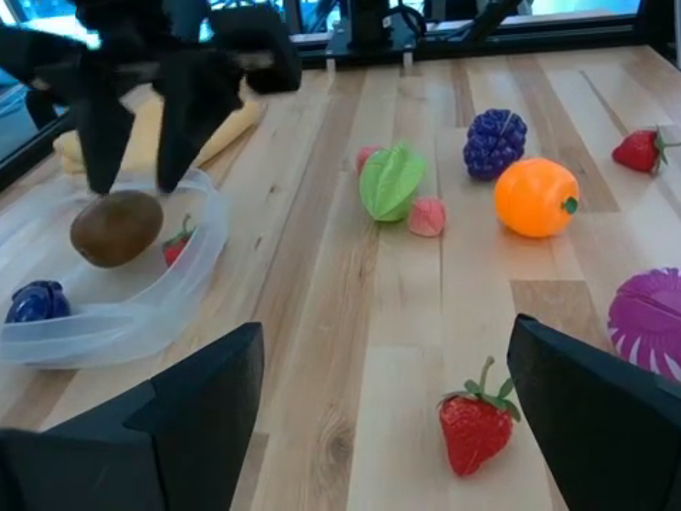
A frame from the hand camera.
how far is the brown kiwi away from the gripper tips
=> Approximately 269 millimetres.
